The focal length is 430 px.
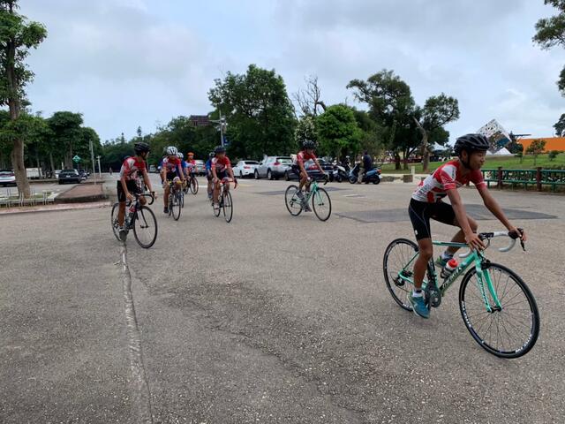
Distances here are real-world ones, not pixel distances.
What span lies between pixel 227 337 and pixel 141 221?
473 cm

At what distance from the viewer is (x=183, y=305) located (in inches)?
188

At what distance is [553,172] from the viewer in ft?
53.9

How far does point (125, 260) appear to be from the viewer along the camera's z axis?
695cm

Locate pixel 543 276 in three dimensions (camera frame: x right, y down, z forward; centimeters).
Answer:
(331, 81, 547)

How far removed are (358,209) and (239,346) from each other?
354 inches

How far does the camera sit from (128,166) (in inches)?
303

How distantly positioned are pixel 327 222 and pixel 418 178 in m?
23.2

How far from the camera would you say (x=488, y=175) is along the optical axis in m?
20.2

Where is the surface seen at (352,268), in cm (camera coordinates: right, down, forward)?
(98, 80, 605)

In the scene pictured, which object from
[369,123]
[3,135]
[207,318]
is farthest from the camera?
[369,123]

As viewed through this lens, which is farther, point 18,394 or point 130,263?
point 130,263

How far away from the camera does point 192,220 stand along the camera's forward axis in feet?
36.3

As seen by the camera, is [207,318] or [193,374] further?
[207,318]

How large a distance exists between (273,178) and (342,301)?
2800 centimetres

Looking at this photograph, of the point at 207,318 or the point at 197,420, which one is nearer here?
the point at 197,420

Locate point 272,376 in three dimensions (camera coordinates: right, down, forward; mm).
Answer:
(-75, 1223, 3207)

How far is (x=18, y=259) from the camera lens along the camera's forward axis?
720 centimetres

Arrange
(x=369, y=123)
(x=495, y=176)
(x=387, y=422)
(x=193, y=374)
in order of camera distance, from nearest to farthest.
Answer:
(x=387, y=422) < (x=193, y=374) < (x=495, y=176) < (x=369, y=123)

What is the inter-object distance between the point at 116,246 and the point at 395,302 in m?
5.44

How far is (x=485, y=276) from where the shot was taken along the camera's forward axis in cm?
338

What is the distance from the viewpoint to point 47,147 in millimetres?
51594

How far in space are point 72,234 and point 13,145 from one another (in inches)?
363
